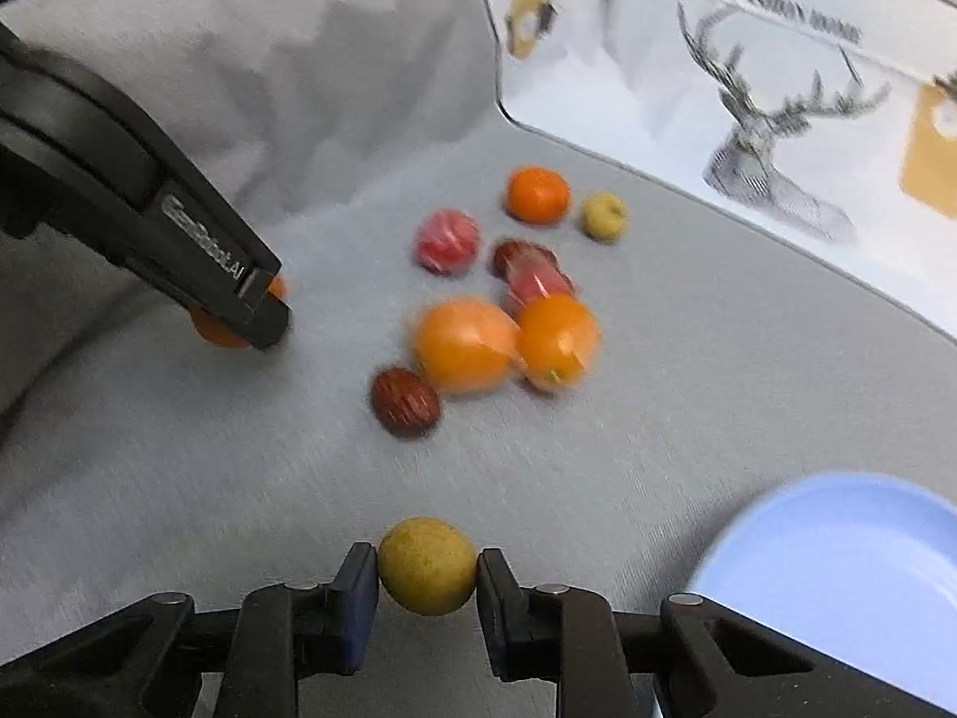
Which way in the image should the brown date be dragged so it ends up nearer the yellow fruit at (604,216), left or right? right
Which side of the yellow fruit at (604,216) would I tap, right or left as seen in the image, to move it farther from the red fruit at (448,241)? left
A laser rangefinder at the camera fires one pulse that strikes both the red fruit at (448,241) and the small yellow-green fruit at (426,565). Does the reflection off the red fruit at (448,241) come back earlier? no
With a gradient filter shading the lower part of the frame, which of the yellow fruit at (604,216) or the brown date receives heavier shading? the brown date
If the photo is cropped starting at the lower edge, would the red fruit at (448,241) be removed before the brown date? no
